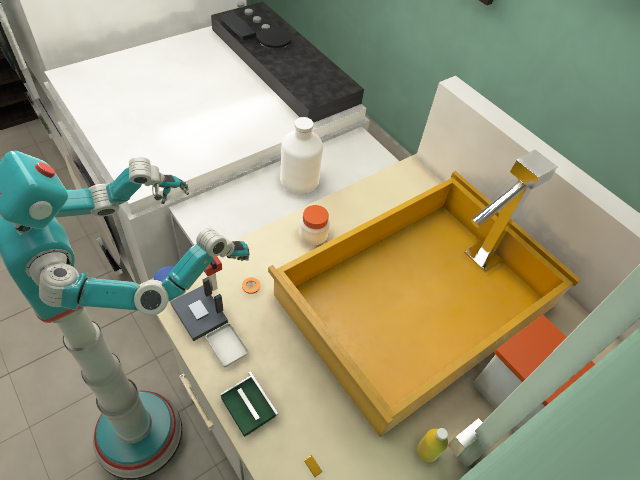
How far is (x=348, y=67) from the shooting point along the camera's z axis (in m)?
4.00

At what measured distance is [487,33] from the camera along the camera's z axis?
2.83m

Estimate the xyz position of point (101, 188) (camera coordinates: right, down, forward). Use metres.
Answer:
(-0.640, -0.151, 1.516)

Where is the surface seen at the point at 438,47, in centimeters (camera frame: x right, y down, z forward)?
(72.4, -117.7, 316.3)

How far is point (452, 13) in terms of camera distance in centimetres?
296.9

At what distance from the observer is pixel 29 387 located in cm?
264.0

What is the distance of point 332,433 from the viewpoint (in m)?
1.67

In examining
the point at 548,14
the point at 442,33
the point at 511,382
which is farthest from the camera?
the point at 442,33

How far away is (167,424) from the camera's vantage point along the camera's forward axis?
2422 mm

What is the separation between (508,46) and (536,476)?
3020mm

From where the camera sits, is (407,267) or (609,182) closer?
(407,267)

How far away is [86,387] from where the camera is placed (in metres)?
2.67

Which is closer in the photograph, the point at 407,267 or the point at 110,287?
the point at 110,287

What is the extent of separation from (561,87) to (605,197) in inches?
39.83

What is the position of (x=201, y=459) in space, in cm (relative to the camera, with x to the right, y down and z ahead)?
(-57.2, 106.0, 249.9)

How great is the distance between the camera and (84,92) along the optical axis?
2527 mm

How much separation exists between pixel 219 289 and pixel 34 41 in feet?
5.76

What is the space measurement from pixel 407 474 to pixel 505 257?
37.82 inches

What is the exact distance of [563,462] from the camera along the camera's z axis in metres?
0.10

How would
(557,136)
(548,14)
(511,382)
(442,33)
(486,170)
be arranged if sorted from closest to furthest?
(511,382) → (486,170) → (548,14) → (557,136) → (442,33)

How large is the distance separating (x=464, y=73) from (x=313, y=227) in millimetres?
1653

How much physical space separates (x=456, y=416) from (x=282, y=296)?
2.382ft
